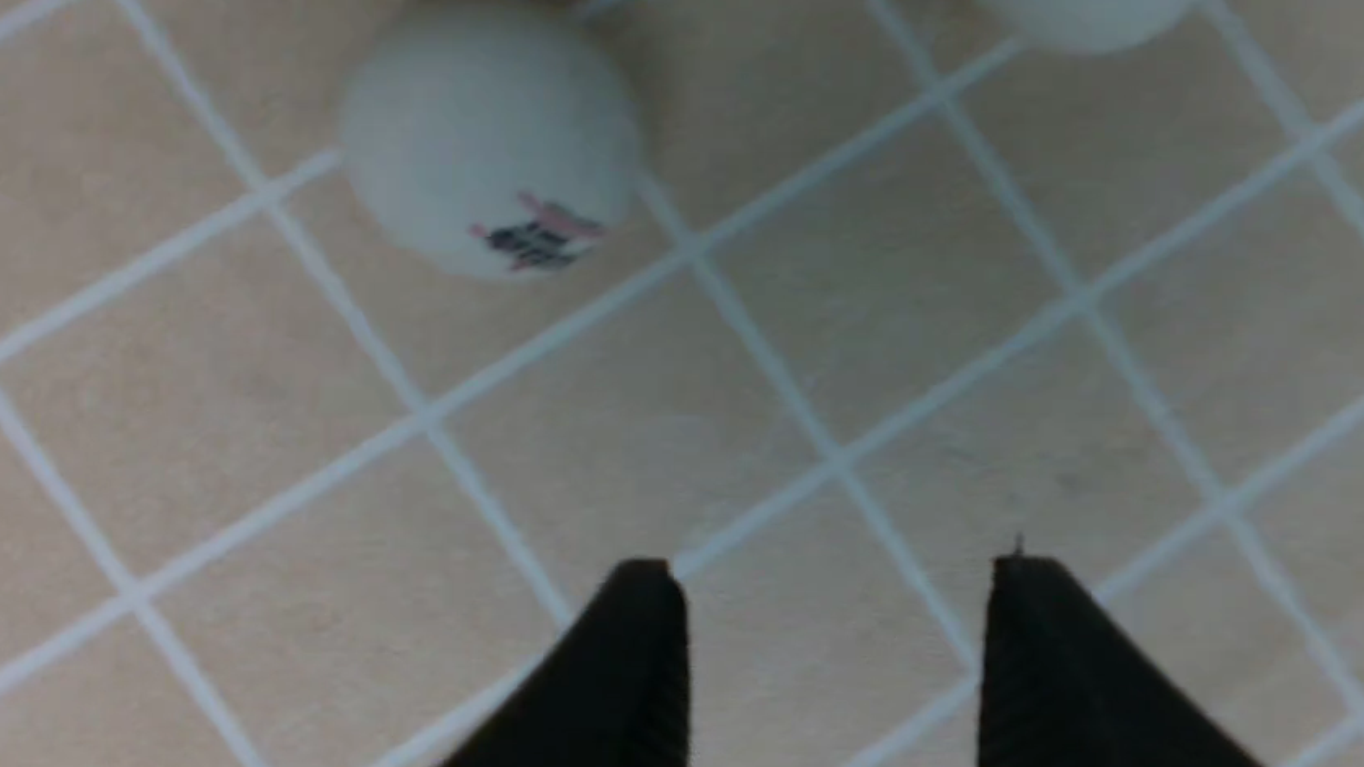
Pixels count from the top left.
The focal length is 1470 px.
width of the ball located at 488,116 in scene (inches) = 1.5
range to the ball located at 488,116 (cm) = 18.4
